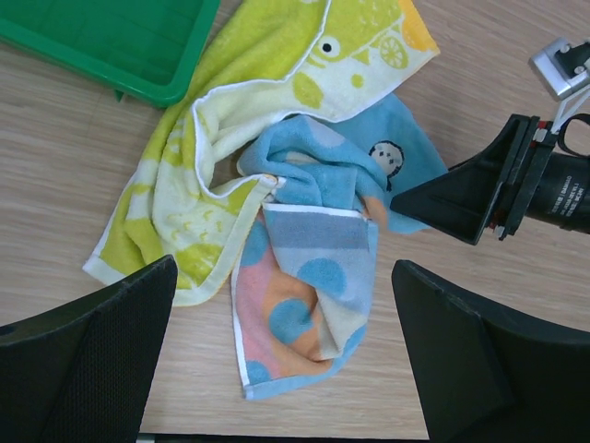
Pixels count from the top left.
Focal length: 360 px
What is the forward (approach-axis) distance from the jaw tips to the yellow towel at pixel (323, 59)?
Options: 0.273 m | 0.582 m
0.273 m
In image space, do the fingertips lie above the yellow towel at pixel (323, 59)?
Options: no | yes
no
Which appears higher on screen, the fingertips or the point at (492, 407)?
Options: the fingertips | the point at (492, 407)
the fingertips
